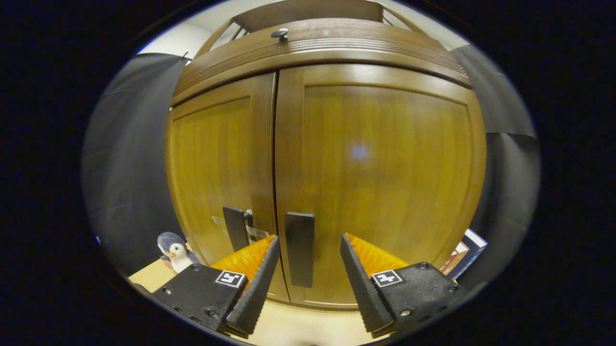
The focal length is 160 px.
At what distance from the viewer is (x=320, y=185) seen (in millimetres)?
158

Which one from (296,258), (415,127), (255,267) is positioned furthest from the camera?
(296,258)

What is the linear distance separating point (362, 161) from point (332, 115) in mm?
59

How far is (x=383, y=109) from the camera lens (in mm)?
127

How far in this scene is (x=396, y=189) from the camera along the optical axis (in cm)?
14.1

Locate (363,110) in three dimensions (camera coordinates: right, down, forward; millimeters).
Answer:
(53, -74, 132)

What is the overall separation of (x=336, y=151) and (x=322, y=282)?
22.5cm

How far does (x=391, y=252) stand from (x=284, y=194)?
16.1cm

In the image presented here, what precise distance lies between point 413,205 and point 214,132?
0.891 ft

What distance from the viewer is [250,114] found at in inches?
6.28

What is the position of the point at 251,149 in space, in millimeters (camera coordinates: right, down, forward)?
(-67, -36, 168)

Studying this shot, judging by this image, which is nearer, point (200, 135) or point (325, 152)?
point (325, 152)

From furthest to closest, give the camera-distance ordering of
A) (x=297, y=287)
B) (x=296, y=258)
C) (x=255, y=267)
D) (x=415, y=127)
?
(x=297, y=287), (x=296, y=258), (x=415, y=127), (x=255, y=267)

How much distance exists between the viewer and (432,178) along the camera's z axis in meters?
0.127

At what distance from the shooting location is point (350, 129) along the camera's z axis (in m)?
0.140

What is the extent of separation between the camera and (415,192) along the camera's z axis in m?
0.136

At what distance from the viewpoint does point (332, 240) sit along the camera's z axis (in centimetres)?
17.0

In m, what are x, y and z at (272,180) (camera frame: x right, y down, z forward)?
(-0.041, 0.005, 0.170)

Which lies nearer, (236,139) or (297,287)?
(236,139)

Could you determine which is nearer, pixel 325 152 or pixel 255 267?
pixel 255 267

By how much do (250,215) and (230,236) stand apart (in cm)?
4.2

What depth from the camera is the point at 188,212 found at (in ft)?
0.769

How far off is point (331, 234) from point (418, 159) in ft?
0.442
